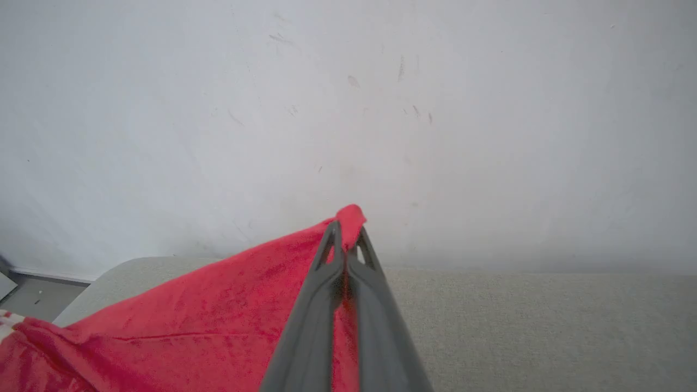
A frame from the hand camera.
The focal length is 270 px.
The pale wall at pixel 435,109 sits 14in from the camera.
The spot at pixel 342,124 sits 16in from the camera.
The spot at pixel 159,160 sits 21in from the camera.
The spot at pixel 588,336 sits 11in from the camera.
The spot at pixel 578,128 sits 13in from the camera.
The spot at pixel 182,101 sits 17in from the camera.
